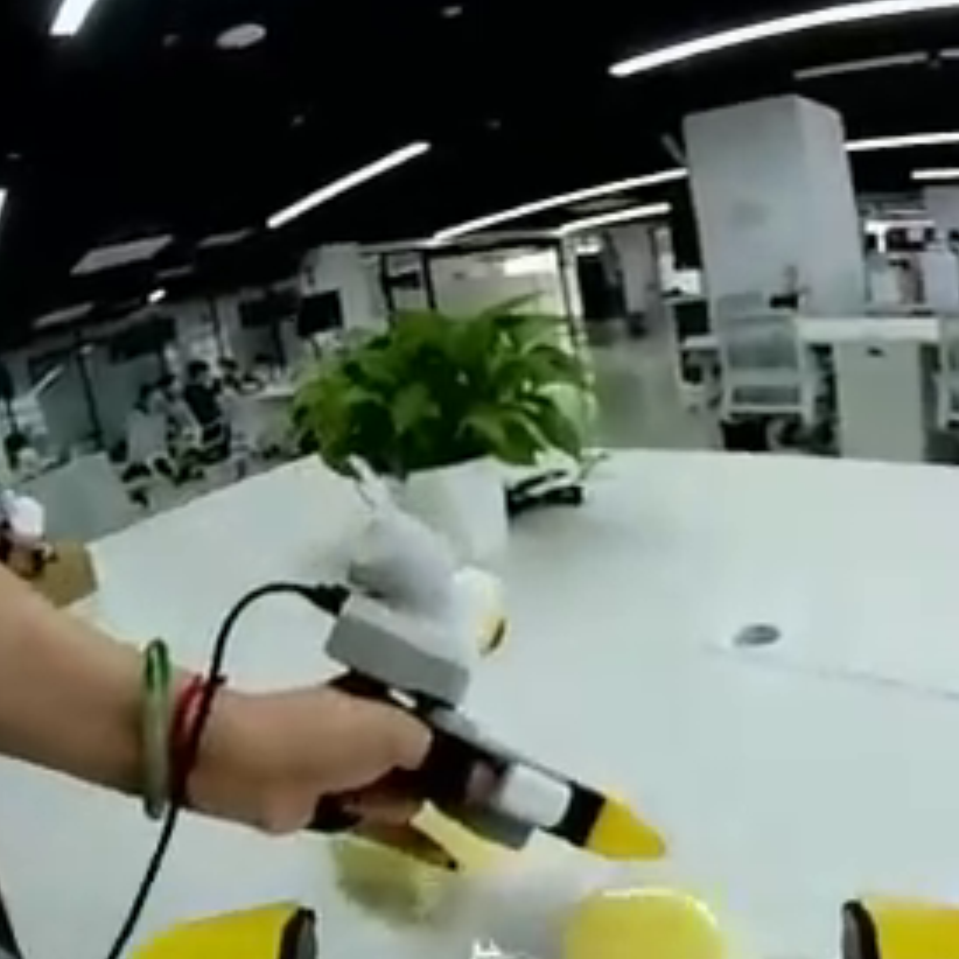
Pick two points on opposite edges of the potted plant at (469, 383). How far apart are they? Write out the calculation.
Real size ≈ 26.1 cm
Opposite edges: (393, 477), (528, 312)
Size in pixels = √((528 − 393)² + (477 − 312)²) = 213 px
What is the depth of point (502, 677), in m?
0.639
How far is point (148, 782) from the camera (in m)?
0.248
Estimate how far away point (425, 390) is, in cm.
81.1
